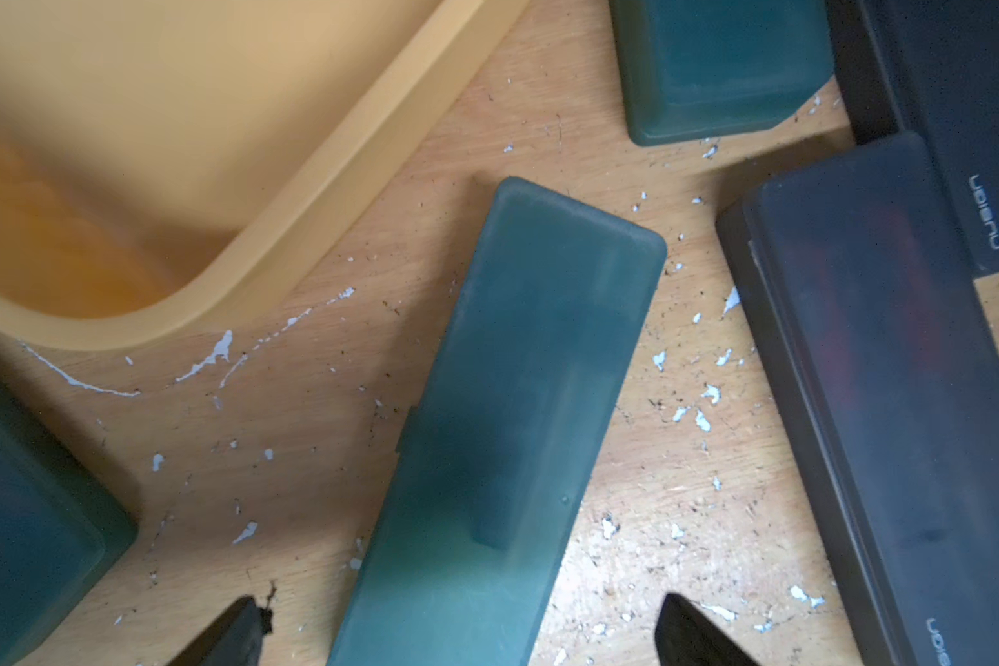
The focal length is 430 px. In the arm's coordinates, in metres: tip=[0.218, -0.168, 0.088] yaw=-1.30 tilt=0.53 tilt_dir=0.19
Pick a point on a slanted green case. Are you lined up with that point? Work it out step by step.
Slanted green case: at (490, 450)
Where the gripper would land: (440, 532)
Offset right in the picture ≈ 0.018 m
Offset up in the picture ≈ 0.027 m
Picture right, in the arm's axes = (cos(yaw), sin(yaw)) = (cos(-1.30), sin(-1.30)) = (0.267, -0.964)
Picture up, in the arm's axes = (-sin(yaw), cos(yaw)) = (0.964, 0.267)
Move = offset right · picture right + offset up · picture up = 0.018 · (0.267, -0.964) + 0.027 · (0.964, 0.267) = (0.031, -0.010) m
Goal = tip + move = (0.218, -0.168) + (0.031, -0.010) = (0.249, -0.178) m
Length of the move = √(0.031² + (-0.010)²) = 0.033 m
Lined up (within 0.02 m)? 0.033 ≥ 0.02, so no
